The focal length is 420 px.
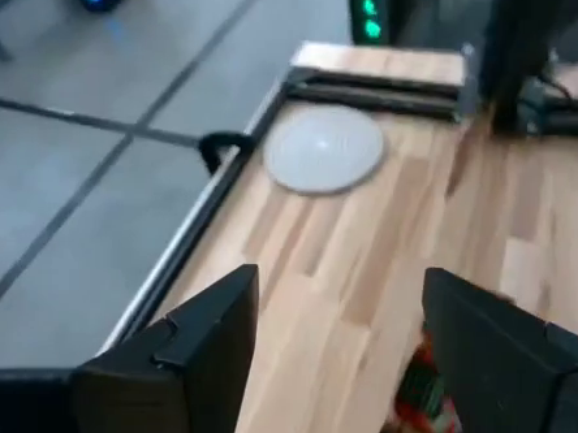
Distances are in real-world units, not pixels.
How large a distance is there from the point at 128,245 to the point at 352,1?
1561 millimetres

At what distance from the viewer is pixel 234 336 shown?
81mm

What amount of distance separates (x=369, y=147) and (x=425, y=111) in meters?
0.122

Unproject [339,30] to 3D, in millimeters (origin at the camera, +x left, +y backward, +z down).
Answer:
(-301, -2497, -1113)

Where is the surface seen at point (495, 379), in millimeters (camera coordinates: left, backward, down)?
(-37, -73, 29)

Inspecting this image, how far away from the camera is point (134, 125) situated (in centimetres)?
230.9

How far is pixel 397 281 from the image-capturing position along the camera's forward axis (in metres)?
0.527

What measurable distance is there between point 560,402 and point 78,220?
2.133 metres

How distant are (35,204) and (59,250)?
1.211 feet

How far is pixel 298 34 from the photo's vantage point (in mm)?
2564

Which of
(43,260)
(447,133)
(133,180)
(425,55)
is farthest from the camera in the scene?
(133,180)

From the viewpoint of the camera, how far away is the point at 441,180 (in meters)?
0.608

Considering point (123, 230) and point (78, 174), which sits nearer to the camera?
point (123, 230)

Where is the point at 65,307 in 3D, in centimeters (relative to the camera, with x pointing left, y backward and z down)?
(86.6, -167.7, 35.4)

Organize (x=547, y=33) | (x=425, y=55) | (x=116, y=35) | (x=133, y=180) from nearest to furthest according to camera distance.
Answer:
(x=547, y=33)
(x=425, y=55)
(x=133, y=180)
(x=116, y=35)

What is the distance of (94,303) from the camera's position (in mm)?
1660

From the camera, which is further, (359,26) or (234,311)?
(359,26)

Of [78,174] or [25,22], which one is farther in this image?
[25,22]

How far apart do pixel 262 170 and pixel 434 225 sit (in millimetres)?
286

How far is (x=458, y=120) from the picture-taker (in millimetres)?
665

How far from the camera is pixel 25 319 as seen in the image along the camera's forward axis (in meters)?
1.684

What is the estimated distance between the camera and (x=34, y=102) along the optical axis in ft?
8.690

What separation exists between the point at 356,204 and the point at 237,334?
1.779 feet
